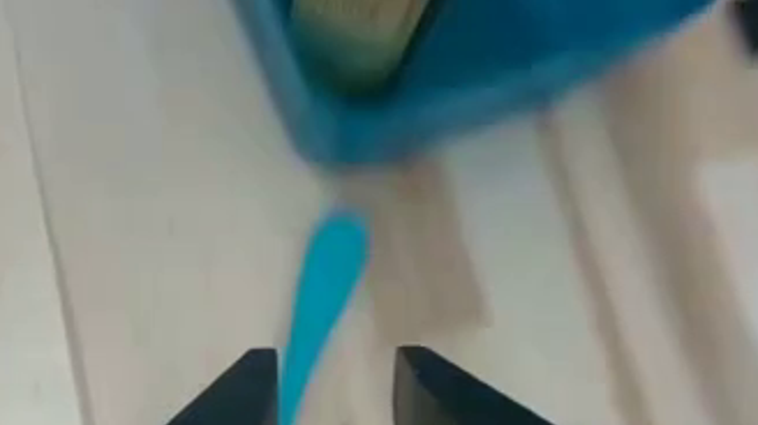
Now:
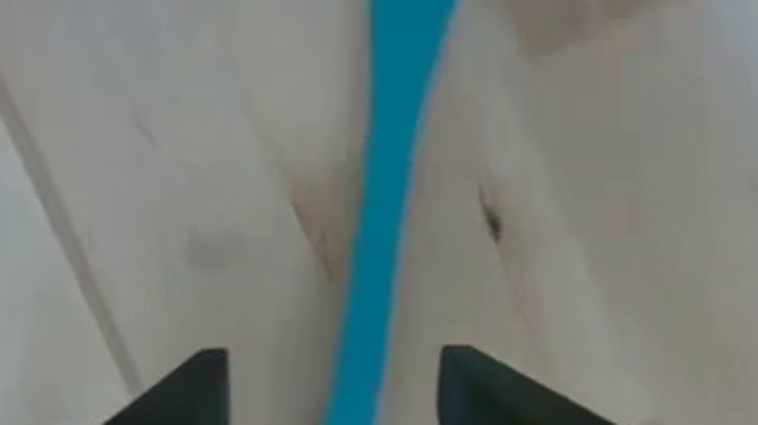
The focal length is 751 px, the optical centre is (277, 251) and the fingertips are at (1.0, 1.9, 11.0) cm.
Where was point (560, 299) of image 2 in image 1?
out of view
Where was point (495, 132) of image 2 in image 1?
[356, 387]
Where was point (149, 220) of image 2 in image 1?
[139, 397]
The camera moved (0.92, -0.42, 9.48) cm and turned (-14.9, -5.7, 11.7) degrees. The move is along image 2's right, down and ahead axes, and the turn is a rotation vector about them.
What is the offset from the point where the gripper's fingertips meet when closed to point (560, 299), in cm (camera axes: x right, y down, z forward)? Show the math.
Same point in image 1: out of view, so can't triangulate
Estimated depth ≈ 14.4 cm
Right of the camera = (x - centre x) · depth / focal length = (560 - 277) · 14.4 / 751 = 5.4 cm
Down from the camera = (y - centre y) · depth / focal length = (299 - 251) · 14.4 / 751 = 0.9 cm
From the fingertips = (right, down, depth) - fingertips = (5.4, 0.9, 14.4) - (1.0, 1.9, 11.0) = (4.4, -1.0, 3.4) cm
If I closed now, would that point be between the fingertips? no
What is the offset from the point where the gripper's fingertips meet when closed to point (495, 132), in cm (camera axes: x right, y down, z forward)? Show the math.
Same point in image 1: (356, 387)
Lens distortion: small
With the camera's turn undone = (356, 387) rotated by (14.9, 5.7, -11.7) degrees = (438, 165)
Disparity in x = 438 - 495 = -57 px
Pixels from centre = 438 - 277 = 161 px
Depth = (focal length · move right - pixels from centre · move ahead) / disparity = (751 · 0.92 - 161 · 9.48) / (-57) = (690.92 - 1526.28) / (-57) = -835.36 / (-57) = 14.7 cm
Right of the camera = (x - centre x) · depth / focal length = (495 - 277) · 14.7 / 751 = 4.3 cm
Down from the camera = (y - centre y) · depth / focal length = (132 - 251) · 14.7 / 751 = -2.3 cm
From the fingertips = (right, down, depth) - fingertips = (4.3, -2.3, 14.7) - (1.0, 1.9, 11.0) = (3.3, -4.2, 3.7) cm
If I closed now, would that point be between the fingertips? no
